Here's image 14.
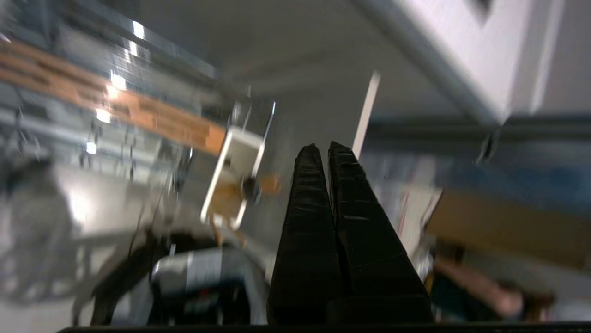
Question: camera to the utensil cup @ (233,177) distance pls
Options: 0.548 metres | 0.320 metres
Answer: 0.548 metres

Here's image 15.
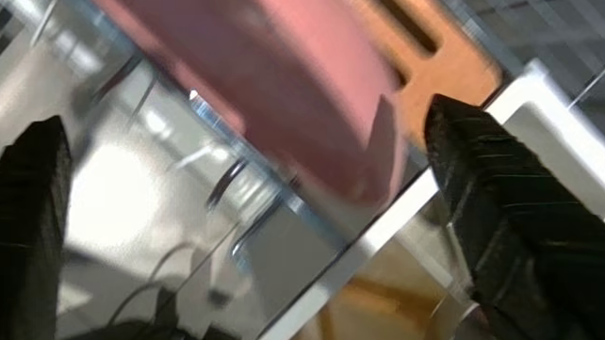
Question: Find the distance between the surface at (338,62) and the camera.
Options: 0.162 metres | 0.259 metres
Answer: 0.162 metres

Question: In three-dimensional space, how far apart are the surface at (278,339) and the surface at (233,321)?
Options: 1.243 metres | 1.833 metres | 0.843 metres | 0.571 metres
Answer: 0.571 metres

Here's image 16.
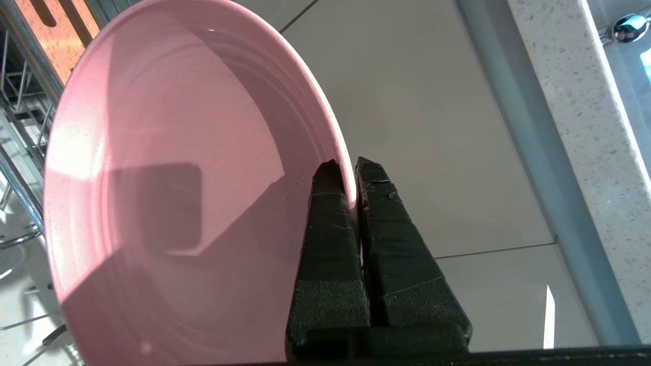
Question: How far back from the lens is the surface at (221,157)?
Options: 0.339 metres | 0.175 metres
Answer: 0.175 metres

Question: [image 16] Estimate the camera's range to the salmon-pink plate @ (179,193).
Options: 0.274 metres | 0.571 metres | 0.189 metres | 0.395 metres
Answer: 0.189 metres

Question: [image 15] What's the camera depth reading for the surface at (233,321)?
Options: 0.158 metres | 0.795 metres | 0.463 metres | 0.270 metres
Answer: 0.795 metres

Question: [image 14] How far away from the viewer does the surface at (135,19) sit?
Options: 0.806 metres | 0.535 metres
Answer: 0.535 metres

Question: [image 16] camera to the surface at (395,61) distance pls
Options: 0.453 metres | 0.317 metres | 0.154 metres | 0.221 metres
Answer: 0.317 metres

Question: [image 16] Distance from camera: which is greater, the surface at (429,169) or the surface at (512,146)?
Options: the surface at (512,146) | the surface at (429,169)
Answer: the surface at (429,169)

